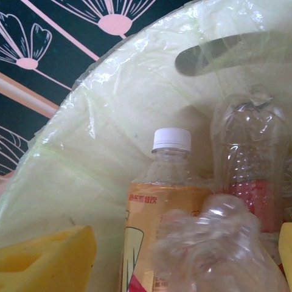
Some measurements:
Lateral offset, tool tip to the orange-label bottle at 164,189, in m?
About 0.014 meters to the left, I think.
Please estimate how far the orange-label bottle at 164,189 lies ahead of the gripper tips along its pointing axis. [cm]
Something like 6.4 centimeters.
